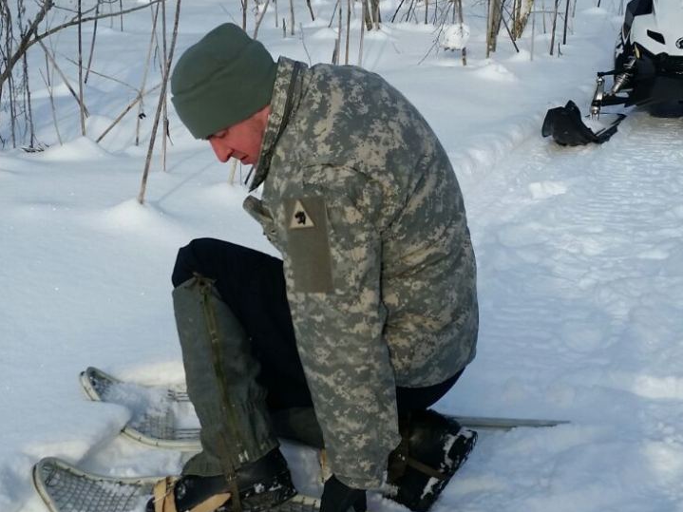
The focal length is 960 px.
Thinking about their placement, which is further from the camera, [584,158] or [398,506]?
[584,158]

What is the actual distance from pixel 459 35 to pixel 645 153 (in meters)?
2.75

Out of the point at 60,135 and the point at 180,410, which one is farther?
the point at 60,135

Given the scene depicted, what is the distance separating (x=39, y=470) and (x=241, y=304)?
618mm

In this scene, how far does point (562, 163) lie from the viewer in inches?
193

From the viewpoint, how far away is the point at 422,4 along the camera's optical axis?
1064cm

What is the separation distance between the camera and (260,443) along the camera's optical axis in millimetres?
2121

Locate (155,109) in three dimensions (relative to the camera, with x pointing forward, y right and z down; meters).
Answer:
(5.97, -1.16, -0.91)

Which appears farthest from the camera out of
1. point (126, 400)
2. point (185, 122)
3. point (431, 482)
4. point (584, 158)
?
point (584, 158)

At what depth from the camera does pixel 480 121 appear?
5.62 metres

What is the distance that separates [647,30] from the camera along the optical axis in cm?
534

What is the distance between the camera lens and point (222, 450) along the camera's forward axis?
2.09m

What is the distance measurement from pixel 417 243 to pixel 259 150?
1.17 ft

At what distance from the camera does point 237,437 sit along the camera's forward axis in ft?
6.86

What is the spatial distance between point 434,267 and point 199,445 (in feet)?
2.90

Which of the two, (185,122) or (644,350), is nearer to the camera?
(185,122)

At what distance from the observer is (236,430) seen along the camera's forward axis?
2.08 m

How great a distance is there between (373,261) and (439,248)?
0.73ft

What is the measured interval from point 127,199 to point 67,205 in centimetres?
26

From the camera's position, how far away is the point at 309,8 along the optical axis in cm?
922

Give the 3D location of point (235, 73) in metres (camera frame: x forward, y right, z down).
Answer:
(1.70, -0.19, -0.32)

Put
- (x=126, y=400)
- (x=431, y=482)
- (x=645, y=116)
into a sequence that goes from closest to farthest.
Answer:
(x=431, y=482), (x=126, y=400), (x=645, y=116)

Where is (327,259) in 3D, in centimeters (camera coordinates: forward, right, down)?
(170, -3, 1)
